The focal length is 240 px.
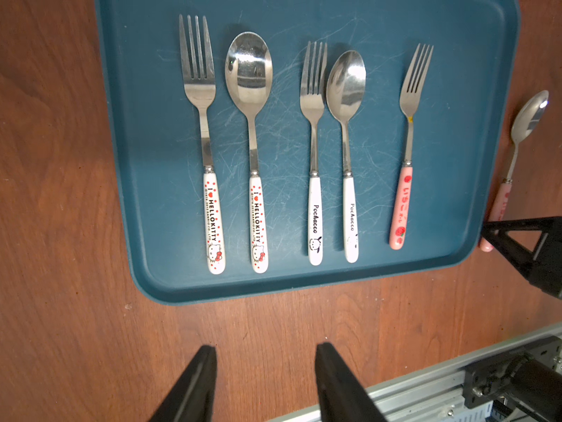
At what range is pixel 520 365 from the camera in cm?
38.3

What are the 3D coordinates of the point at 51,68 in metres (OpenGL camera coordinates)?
(-0.155, 0.090, -0.152)

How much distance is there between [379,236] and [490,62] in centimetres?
20.5

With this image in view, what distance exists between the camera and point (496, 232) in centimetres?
28.8

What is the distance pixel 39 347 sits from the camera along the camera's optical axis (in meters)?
0.183

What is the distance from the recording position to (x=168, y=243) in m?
0.195

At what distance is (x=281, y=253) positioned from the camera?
0.230 meters

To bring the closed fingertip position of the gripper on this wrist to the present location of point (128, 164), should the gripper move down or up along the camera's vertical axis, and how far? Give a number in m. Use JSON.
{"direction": "up", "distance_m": 0.084}

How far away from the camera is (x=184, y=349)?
222 mm

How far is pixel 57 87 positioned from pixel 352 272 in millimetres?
291

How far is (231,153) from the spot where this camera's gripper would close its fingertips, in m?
0.145

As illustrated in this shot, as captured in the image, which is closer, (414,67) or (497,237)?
(414,67)

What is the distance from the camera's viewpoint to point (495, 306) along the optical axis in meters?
0.362

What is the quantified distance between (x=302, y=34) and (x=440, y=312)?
13.95 inches

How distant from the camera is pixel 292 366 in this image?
0.876 ft

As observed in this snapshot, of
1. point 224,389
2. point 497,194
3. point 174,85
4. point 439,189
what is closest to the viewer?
point 174,85

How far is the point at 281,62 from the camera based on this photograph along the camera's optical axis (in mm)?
194

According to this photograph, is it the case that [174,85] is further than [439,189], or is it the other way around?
[439,189]

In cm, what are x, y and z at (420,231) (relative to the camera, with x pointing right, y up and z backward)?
(16.0, -2.3, -28.1)

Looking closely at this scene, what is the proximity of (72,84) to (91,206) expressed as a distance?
8.1 cm

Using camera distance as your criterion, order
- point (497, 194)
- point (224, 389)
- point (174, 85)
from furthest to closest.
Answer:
point (497, 194) > point (224, 389) > point (174, 85)

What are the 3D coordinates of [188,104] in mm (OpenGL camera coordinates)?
(-72, 77, -179)

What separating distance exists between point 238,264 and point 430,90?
248 mm

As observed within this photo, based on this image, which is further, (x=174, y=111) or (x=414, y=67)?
(x=414, y=67)

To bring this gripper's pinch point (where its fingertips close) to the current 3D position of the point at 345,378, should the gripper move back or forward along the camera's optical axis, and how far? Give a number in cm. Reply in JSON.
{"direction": "back", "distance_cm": 2.3}

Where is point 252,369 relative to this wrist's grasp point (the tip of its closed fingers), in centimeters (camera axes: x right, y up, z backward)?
(-2.7, -10.8, -15.6)

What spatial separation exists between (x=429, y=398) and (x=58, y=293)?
47.9cm
